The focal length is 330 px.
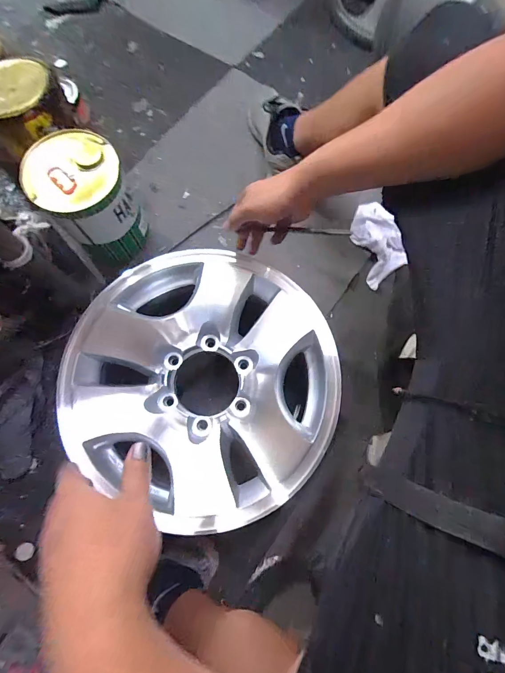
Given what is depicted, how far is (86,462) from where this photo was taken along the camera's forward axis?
45.5cm

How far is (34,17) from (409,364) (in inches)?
57.22

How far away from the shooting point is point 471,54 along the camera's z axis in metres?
0.296

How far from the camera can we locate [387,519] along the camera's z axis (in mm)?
264

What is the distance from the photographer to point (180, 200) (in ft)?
2.624

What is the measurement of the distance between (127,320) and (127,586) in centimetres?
39.0

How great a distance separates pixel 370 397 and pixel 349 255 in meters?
0.332

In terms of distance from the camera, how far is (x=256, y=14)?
3.784 ft

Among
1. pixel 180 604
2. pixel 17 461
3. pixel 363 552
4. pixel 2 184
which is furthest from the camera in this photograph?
pixel 2 184

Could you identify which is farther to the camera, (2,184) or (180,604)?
(2,184)

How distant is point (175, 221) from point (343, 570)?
0.768 meters

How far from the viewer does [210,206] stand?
2.605ft

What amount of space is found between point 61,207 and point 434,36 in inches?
30.56

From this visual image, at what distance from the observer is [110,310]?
1.675ft

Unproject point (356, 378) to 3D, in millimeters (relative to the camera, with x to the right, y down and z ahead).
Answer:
(207, 84, 655)

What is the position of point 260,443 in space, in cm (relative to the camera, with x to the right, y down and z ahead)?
(1.2, 16.2, 49.5)

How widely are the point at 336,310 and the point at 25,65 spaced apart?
2.547ft

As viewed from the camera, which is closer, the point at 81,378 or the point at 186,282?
the point at 81,378

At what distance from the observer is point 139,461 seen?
28.0cm

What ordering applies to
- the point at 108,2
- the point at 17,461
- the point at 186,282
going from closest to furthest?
the point at 186,282
the point at 17,461
the point at 108,2

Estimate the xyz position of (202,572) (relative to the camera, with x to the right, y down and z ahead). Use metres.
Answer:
(-0.080, 0.376, 0.524)

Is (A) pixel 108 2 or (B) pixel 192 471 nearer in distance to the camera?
(B) pixel 192 471

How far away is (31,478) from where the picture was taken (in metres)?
0.640
